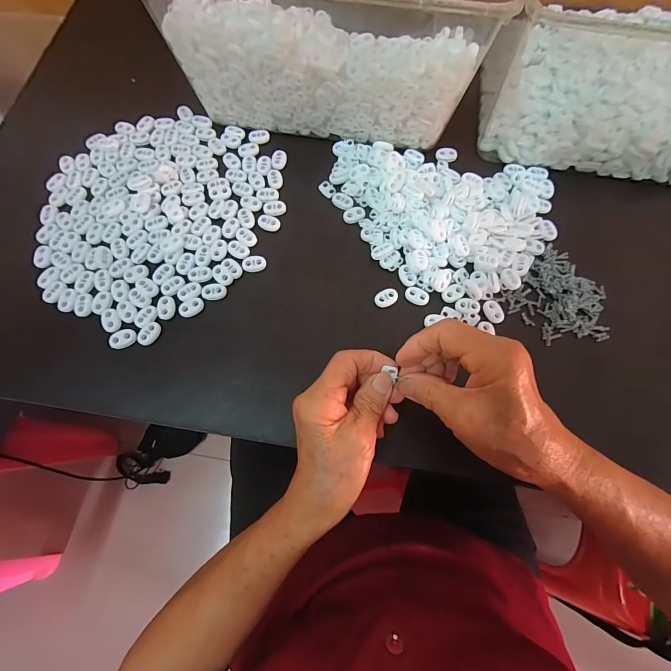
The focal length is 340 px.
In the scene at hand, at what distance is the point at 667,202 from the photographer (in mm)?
365

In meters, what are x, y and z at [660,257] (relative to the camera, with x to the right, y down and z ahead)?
(0.327, -0.079, 0.346)

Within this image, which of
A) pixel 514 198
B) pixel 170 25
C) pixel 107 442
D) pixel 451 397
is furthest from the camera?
pixel 107 442

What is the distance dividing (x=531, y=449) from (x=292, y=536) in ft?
0.52

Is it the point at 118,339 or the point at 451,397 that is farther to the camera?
the point at 118,339

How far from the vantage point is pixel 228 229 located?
33.9cm

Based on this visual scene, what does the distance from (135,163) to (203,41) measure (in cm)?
13.8

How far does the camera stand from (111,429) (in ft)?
3.32

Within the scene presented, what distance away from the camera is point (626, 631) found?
0.55m

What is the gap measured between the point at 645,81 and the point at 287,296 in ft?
1.37

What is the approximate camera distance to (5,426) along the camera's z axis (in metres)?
0.68

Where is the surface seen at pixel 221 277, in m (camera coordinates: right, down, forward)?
(-0.108, -0.055, 0.324)

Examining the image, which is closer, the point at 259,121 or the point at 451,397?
the point at 451,397

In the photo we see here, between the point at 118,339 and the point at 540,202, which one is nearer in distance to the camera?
the point at 118,339

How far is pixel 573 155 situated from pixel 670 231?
128 mm

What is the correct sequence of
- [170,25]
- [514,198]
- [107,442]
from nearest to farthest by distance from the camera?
[170,25], [514,198], [107,442]

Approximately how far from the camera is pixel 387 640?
239 mm

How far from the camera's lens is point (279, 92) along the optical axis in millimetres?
331

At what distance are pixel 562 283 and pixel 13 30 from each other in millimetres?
894

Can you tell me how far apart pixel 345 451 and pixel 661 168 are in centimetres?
42.2

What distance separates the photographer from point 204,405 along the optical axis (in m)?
0.29

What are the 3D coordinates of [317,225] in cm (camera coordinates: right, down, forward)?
(-1.8, -11.1, 34.7)

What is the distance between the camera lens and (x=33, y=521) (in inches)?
36.01
